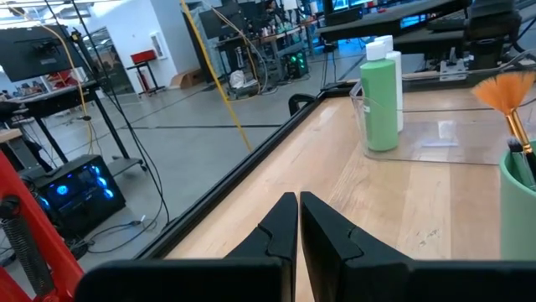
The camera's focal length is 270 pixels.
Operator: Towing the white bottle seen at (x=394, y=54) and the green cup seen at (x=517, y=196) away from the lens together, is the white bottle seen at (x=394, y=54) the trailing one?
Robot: no
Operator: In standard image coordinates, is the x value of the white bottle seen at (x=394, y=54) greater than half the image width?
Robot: yes
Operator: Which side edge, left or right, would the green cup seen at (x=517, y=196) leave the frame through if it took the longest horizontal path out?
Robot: left
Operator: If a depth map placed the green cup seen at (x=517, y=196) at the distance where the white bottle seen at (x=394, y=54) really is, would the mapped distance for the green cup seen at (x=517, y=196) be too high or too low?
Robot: too high
